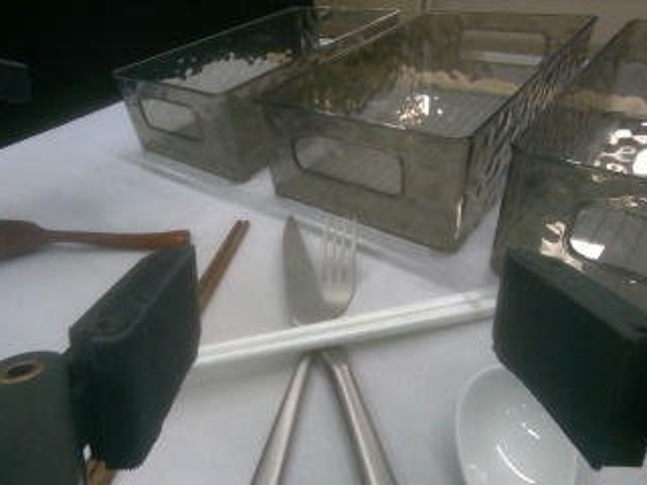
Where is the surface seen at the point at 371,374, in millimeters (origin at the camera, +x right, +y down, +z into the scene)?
(22, 62, 208)

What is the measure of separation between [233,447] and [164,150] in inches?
11.89

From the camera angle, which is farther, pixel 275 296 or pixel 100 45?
pixel 100 45

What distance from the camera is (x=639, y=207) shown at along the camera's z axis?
0.178 metres

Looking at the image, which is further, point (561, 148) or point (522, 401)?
point (561, 148)

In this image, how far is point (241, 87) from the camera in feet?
1.067

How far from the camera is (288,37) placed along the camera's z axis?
0.546m

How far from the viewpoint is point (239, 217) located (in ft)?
1.065

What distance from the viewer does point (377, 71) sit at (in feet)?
1.392

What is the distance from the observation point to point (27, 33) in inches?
19.84

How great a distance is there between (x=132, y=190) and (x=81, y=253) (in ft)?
0.275

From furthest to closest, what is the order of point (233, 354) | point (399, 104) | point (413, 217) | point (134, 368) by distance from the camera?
point (399, 104)
point (413, 217)
point (233, 354)
point (134, 368)

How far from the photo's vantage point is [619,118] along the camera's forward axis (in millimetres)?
390

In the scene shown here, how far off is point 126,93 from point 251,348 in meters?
0.294

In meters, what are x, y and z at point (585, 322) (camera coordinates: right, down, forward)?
(0.041, 0.012, 0.069)

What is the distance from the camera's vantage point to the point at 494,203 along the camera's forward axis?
0.990 ft

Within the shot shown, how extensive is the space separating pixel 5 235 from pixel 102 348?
0.315m

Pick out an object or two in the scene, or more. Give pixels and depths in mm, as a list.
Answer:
- metal knife (304, 273): 255 mm
- white ceramic spoon (504, 433): 166 mm
- fork (338, 263): 273 mm
